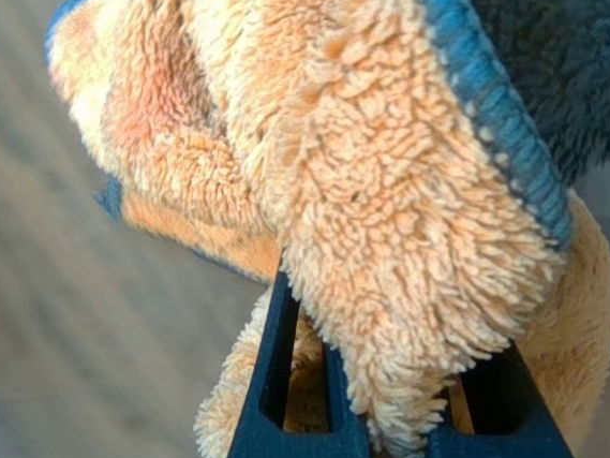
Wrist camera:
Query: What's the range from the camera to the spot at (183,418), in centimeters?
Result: I'd estimate 28.8 centimeters.
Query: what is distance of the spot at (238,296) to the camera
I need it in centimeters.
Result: That's 24.2 centimeters.
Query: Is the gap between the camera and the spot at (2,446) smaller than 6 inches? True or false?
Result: false
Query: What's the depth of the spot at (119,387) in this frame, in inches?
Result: Somewhere near 11.5 inches.
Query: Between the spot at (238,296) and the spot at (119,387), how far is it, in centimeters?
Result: I'd say 8.7 centimeters.
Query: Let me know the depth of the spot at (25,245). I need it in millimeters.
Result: It's 267 millimeters away.
